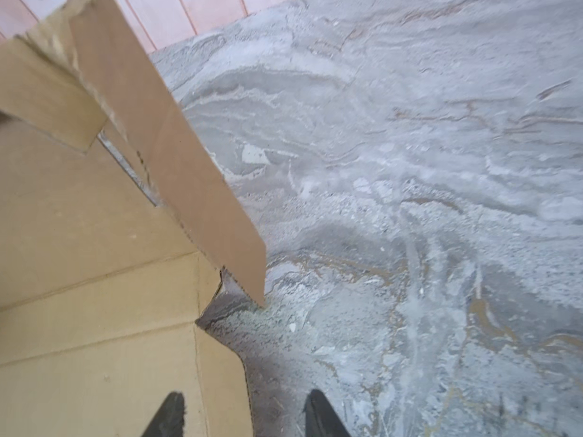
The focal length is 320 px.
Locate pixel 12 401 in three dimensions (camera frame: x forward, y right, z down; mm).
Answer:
(226, -229, 141)

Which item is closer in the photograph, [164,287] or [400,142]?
[164,287]

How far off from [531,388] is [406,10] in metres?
0.323

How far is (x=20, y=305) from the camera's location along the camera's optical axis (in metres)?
0.261

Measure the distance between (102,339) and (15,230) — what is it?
9.8cm

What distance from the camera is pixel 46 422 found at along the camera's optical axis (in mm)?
214

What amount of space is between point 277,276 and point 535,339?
0.163 m

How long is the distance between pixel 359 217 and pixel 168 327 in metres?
0.166

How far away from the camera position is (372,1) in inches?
14.43

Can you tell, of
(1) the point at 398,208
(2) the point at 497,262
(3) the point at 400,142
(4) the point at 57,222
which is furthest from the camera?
(3) the point at 400,142

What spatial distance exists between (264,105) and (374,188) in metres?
0.150

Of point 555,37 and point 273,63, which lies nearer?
point 555,37

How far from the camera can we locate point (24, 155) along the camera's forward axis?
16.1 centimetres

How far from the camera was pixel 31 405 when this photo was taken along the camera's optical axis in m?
0.221

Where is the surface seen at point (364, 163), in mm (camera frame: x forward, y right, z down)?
(286, 59, -44)

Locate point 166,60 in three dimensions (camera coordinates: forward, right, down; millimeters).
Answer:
(433, -178, -209)

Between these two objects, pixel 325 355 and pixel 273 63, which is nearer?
pixel 325 355

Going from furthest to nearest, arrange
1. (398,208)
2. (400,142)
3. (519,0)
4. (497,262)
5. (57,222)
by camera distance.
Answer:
1. (519,0)
2. (400,142)
3. (398,208)
4. (497,262)
5. (57,222)

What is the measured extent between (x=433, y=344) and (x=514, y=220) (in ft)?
0.318

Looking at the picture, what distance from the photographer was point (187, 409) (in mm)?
191

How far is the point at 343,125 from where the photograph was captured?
0.308 m

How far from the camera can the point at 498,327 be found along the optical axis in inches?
8.46

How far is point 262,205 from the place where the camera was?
293 millimetres
